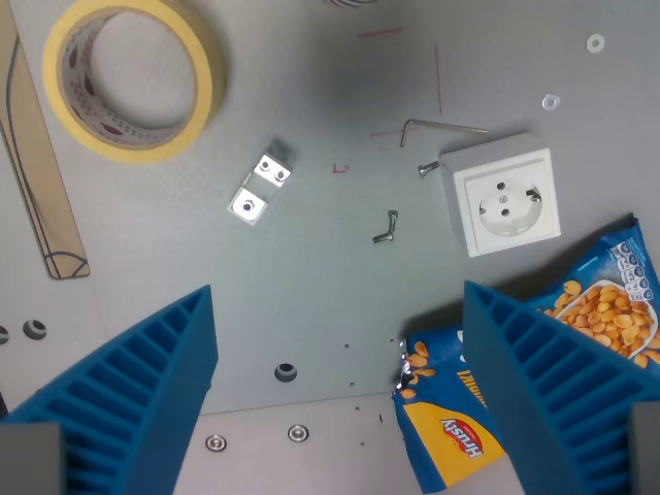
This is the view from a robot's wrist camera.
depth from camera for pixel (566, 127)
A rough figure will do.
Roughly 432 millimeters from the viewpoint.
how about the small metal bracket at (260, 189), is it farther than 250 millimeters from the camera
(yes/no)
yes
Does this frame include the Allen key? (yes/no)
yes
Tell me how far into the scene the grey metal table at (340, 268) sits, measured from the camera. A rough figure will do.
Around 470 millimeters.
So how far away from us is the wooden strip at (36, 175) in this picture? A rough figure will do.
Maybe 439 millimeters.
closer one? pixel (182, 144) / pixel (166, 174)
pixel (182, 144)
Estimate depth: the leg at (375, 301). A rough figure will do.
I can't answer that: there isn't a leg in the photo.
